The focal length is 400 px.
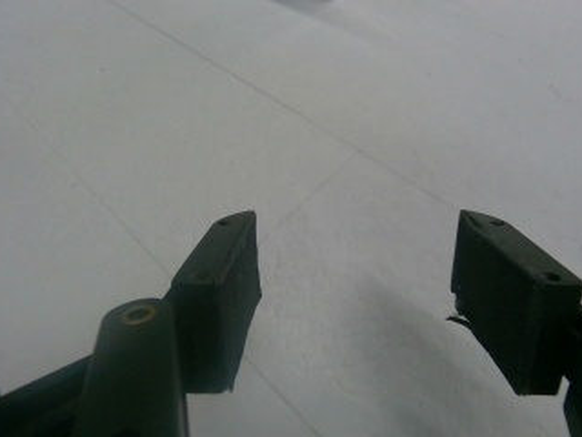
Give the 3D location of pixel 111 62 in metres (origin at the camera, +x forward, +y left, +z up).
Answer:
(0.237, 0.104, 0.090)

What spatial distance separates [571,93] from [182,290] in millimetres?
193

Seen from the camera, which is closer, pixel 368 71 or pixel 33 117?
pixel 368 71

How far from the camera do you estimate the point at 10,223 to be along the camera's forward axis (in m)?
0.182

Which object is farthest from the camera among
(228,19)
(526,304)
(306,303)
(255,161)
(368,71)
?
(228,19)

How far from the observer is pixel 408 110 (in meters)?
0.182

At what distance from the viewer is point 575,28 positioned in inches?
7.78

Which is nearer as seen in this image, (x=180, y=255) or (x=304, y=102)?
(x=180, y=255)

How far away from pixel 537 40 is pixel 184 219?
0.197 m

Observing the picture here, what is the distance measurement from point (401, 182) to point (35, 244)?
0.508 ft

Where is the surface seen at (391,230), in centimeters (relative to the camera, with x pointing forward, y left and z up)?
(15.1, -3.9, -0.5)

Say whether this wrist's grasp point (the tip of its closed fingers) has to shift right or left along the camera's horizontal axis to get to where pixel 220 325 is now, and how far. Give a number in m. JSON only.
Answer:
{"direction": "left", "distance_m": 0.030}

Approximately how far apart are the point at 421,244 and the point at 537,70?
0.115m

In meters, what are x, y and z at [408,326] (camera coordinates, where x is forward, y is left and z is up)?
(0.130, -0.040, -0.036)

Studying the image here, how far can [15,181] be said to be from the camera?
19.5 cm

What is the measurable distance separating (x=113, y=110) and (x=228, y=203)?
0.093 metres

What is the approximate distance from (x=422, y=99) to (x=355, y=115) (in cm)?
3.3

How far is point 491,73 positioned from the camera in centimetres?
18.6

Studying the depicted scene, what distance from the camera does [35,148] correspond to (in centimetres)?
20.6

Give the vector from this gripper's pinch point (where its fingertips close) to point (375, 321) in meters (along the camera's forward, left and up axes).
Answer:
(0.022, -0.011, -0.029)

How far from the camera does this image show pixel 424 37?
20.8 cm

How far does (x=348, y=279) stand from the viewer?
0.468 ft

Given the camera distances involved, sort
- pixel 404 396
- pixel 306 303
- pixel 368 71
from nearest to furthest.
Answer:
pixel 404 396
pixel 306 303
pixel 368 71

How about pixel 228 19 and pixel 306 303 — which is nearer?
pixel 306 303

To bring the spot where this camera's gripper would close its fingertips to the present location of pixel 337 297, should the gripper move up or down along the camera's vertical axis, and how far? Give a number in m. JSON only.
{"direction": "down", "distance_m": 0.022}

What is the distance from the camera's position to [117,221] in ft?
0.568

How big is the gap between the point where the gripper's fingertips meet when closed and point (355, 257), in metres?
0.037
